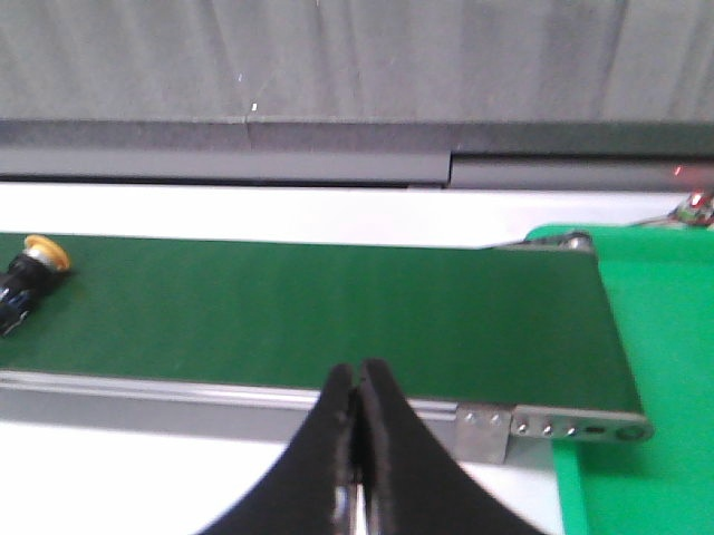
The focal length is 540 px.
- In this image, is the spot at pixel x=388, y=363 over 7 in away from the camera? (Y/N)
- Y
- The spot at pixel x=16, y=317 or the spot at pixel x=382, y=146: which one is farther away from the camera?
- The spot at pixel x=382, y=146
- how far the spot at pixel x=446, y=234 from the spot at pixel x=382, y=146
I need it in inches.
- 4.7 in
- The spot at pixel x=206, y=503 is how far from the camera? I need it in inches.
- 14.7 in
- The spot at pixel x=446, y=234 — depth? I need it in inches.
- 21.8 in
